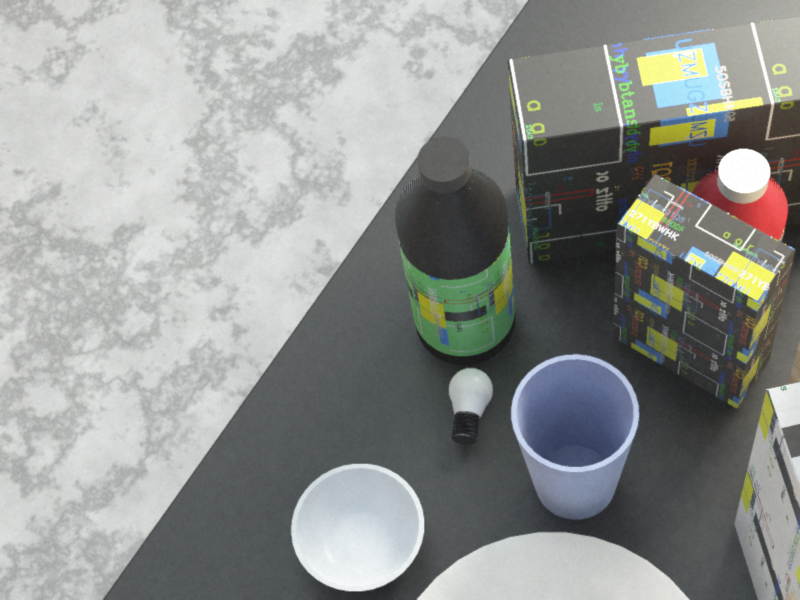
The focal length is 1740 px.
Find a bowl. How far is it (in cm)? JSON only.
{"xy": [357, 527], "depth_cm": 111.5}
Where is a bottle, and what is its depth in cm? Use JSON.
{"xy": [456, 256], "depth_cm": 102.9}
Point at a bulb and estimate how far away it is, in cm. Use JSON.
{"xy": [469, 403], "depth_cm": 112.4}
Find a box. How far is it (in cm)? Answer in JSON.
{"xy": [698, 289], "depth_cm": 102.6}
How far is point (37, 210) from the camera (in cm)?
224.2
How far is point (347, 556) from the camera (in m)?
1.107
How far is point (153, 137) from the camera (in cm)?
227.5
